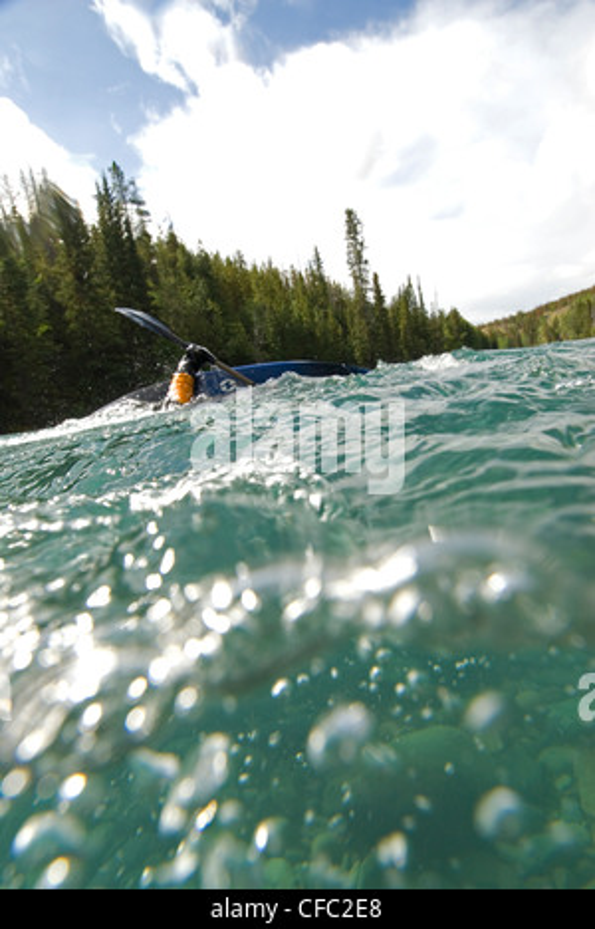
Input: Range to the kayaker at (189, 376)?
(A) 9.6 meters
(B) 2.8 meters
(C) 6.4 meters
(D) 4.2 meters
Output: D
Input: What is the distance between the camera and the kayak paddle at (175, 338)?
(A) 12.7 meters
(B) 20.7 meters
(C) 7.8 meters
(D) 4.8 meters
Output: D
